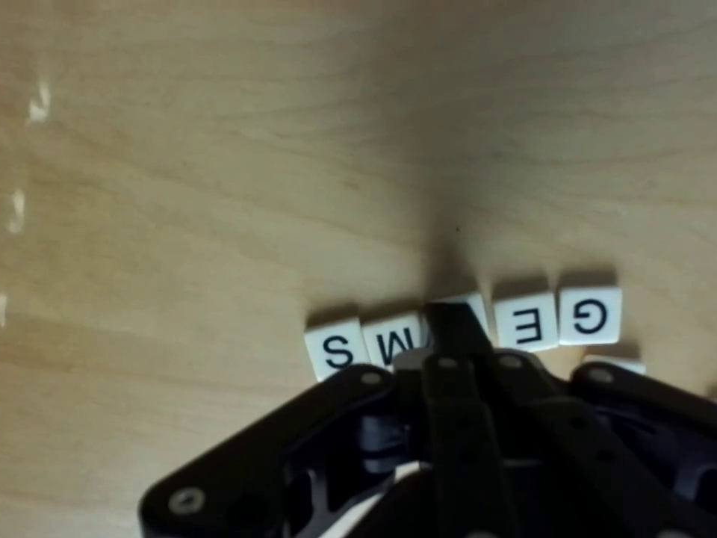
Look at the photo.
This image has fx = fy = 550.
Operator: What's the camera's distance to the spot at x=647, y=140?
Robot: It's about 6.4 in away.
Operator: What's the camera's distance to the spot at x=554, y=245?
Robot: It's about 6.7 in away.
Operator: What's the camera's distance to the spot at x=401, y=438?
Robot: It's about 4.9 in away.
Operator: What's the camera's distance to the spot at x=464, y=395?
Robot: It's about 4.4 in away.
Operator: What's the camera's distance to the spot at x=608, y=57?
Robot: It's about 6.2 in away.
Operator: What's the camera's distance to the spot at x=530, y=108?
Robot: It's about 6.3 in away.
